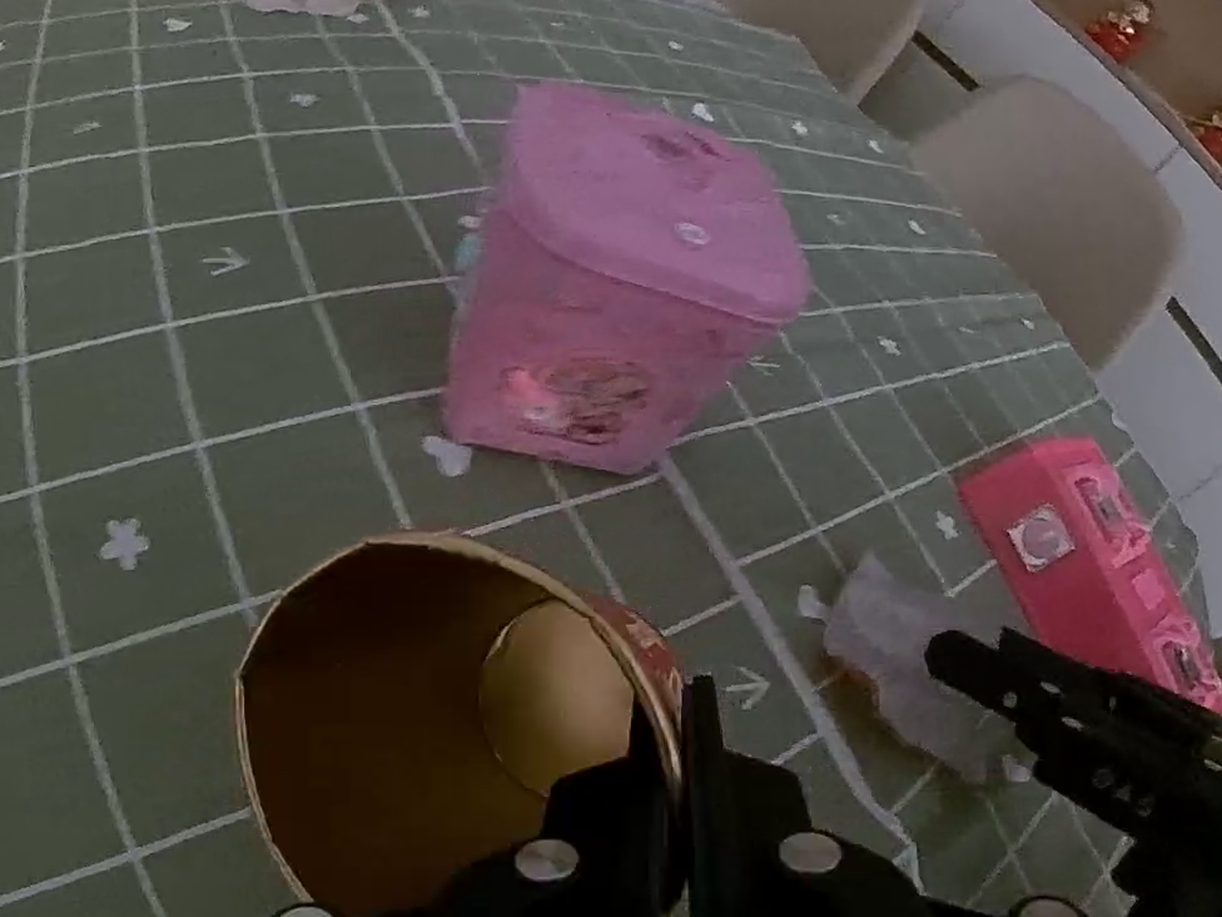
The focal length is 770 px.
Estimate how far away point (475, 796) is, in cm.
14.6
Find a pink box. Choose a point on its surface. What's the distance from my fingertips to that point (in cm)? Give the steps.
Where the fingertips would meet: pixel (662, 725), depth ~ 13.1 cm
Pink box: pixel (640, 258), depth ~ 16.0 cm
Ahead = object depth - fingertip depth = 16.0 - 13.1 = 2.9 cm
Right of the fingertips ~ -0.5 cm
Down from the fingertips ~ -9.2 cm
Total distance = sqrt(ahead**2 + right**2 + down**2) = sqrt(2.9**2 + (-0.5)**2 + (-9.2)**2) = 9.7 cm
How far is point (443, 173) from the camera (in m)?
0.280
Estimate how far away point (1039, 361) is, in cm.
47.4
